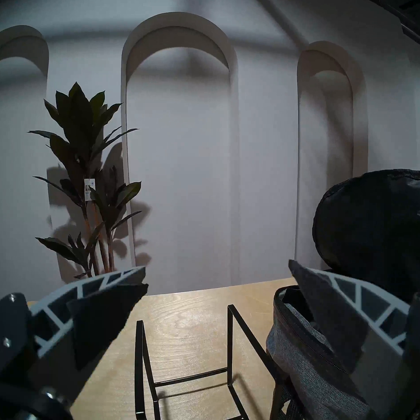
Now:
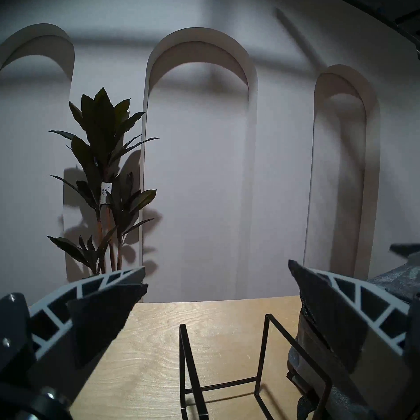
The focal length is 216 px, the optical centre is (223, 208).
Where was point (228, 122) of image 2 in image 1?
[211, 106]
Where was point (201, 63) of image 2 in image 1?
[179, 48]
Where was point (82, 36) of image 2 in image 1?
[55, 33]
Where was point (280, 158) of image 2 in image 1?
[266, 140]
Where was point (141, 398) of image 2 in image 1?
[115, 392]
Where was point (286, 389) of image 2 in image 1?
[261, 378]
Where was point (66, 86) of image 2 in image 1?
[42, 84]
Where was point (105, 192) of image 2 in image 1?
[89, 188]
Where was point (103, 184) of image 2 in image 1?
[86, 180]
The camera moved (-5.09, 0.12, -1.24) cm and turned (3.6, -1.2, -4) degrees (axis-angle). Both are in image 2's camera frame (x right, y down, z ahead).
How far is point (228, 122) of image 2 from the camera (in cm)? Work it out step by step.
Match in image 1: (211, 106)
Lens distortion: small
With the camera's turn undone = (211, 106) rotated by (-3.6, 1.2, 4) degrees = (222, 122)
Disparity in x = 222 − 228 = -6 px, too small to triangulate
Depth by eye ≈ 169.9 cm
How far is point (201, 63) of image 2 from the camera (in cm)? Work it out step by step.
Match in image 1: (179, 48)
Lens distortion: too large to triangulate
Depth by eye ≈ 160.1 cm
